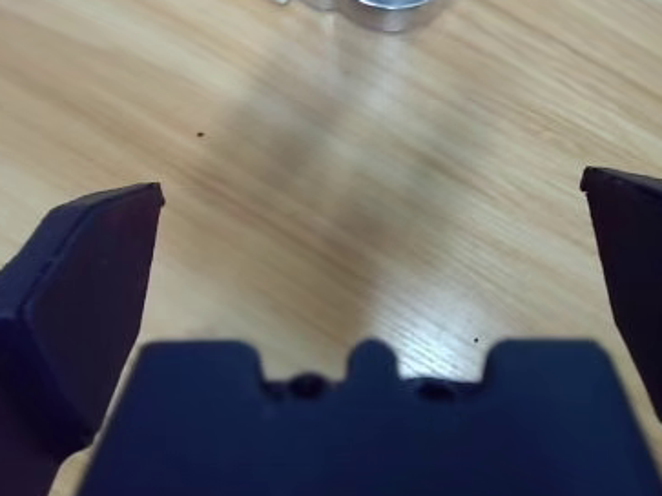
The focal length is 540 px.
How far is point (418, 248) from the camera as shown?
0.824 feet

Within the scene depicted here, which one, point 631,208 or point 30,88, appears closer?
point 631,208

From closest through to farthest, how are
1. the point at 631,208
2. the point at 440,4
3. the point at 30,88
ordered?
1. the point at 631,208
2. the point at 440,4
3. the point at 30,88

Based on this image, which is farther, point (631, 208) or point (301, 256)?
point (301, 256)

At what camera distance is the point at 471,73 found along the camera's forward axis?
252 mm

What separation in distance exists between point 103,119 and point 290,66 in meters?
0.092

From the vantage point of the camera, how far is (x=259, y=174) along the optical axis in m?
0.256

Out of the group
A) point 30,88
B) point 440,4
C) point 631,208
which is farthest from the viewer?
point 30,88

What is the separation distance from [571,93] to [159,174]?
200 mm

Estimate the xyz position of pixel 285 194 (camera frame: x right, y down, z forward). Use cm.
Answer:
(-2.1, -2.5, 25.5)

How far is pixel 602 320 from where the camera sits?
246 mm

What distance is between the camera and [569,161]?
0.249m

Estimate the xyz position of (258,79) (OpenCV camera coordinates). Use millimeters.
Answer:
(-35, -81, 257)

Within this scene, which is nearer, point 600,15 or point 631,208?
point 631,208

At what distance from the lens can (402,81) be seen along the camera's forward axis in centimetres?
25.3

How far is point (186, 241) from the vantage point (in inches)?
10.10

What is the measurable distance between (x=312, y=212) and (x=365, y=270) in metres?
0.037

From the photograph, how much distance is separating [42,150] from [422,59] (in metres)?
0.184

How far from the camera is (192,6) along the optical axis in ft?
0.851

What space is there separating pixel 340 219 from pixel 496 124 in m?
0.088

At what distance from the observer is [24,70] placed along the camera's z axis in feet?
0.861

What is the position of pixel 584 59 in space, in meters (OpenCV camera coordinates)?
(0.123, -0.091, 0.249)

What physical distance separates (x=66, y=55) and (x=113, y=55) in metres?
0.022
